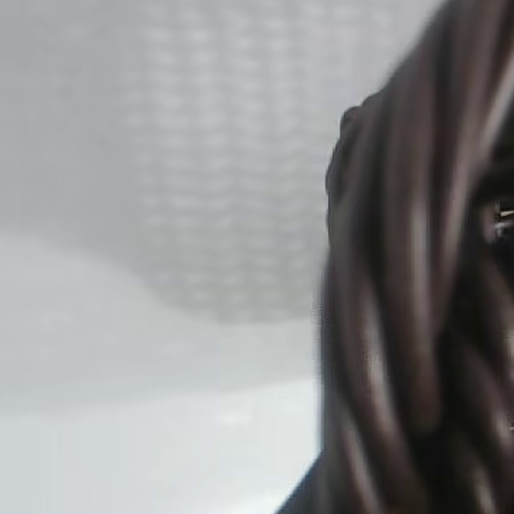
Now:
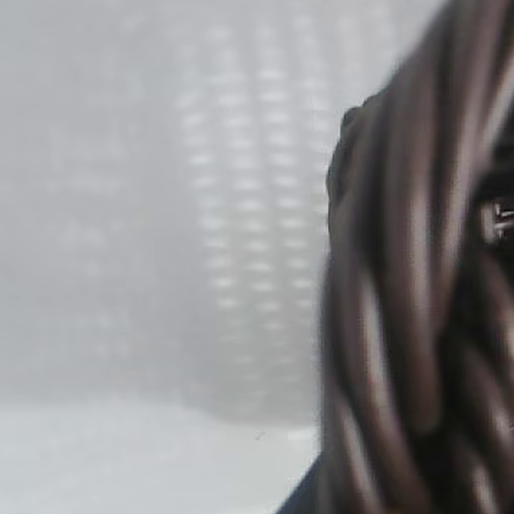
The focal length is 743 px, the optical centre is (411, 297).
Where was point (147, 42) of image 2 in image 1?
out of view
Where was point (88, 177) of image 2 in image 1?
[103, 63]
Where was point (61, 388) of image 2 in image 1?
[32, 258]
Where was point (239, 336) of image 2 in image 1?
[212, 248]
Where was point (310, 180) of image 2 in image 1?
[307, 117]
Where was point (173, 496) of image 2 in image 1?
[117, 389]
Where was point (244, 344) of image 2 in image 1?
[215, 257]
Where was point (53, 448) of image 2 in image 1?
[12, 316]
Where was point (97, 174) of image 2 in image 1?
[112, 63]
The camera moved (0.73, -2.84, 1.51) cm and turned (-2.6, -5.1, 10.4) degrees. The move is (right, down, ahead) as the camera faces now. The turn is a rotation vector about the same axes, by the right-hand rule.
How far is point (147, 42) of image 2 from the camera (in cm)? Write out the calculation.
Match in image 1: out of view, so can't triangulate
Depth: about 19.8 cm
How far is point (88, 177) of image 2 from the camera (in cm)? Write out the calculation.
Match in image 1: (103, 63)
Lens distortion: small
Corrected for the turn = (103, 63) rotated by (2.6, 5.1, -10.4) degrees = (135, 87)
Shift in y = 87 - 177 = -90 px
Pixels from centre = 87 - 297 = -210 px
Depth = (focal length * move down - pixels from centre * move ahead) / shift = (743 * (-2.84) - (-210) * 1.51) / (-90) = (-2110.12 - (-317.1)) / (-90) = -1793.02 / (-90) = 19.9 cm
